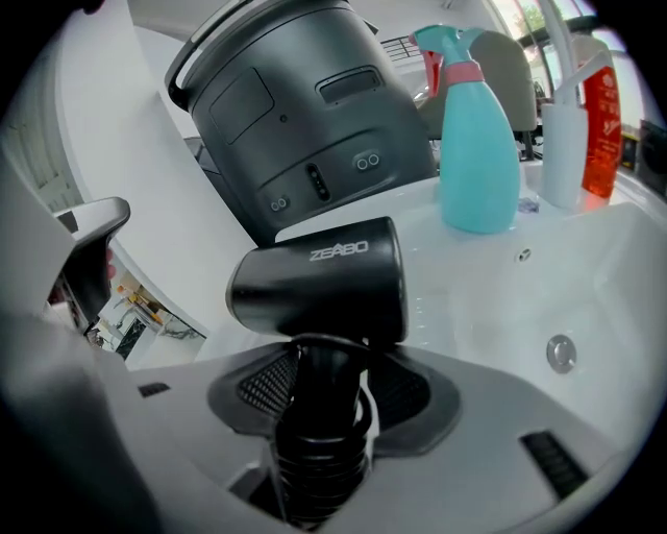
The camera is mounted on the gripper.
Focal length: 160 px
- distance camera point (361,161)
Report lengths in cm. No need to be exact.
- 28cm.
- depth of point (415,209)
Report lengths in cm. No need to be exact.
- 18cm.
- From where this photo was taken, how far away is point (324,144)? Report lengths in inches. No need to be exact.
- 11in.
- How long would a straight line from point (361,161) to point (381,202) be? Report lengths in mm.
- 148mm.
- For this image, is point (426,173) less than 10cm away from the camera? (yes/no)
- No.
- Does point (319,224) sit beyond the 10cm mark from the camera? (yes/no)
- Yes.
